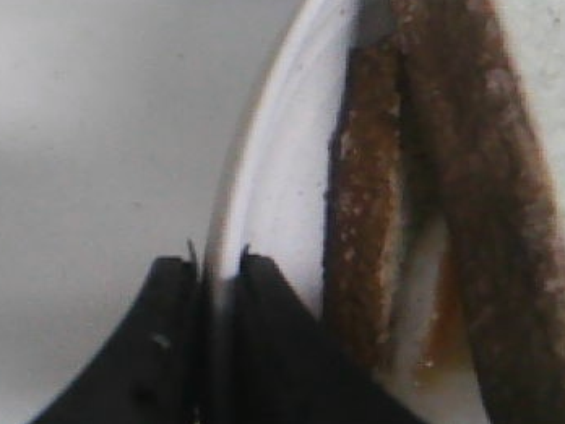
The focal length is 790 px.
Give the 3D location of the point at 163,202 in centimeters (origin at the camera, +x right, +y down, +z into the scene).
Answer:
(-3.5, -0.3, 23.3)

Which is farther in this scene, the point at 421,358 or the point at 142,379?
the point at 421,358

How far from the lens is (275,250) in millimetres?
149

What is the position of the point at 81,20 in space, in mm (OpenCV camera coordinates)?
(-57, -54, 219)

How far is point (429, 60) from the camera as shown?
153 millimetres

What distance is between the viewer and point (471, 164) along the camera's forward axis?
0.479 feet

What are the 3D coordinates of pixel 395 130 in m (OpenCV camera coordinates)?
(0.022, -0.016, 0.157)

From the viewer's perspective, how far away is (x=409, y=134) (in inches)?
6.16

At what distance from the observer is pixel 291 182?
0.153 metres

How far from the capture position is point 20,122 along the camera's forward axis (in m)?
0.203

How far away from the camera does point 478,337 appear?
0.143 m

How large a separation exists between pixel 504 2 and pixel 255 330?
8.5cm

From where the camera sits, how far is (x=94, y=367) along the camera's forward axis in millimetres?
88

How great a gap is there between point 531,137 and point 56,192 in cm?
12.3

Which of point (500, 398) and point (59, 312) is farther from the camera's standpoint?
point (59, 312)

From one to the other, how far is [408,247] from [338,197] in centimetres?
1.6

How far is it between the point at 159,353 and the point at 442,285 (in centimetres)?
7.9

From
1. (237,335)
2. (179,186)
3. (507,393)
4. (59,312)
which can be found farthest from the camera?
(179,186)

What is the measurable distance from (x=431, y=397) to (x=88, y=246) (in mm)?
101

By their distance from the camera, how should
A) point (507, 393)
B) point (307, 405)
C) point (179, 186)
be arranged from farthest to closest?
point (179, 186) > point (507, 393) > point (307, 405)

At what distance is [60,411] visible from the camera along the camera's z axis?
78 millimetres

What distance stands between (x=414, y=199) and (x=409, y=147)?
10 mm

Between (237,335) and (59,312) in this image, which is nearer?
(237,335)
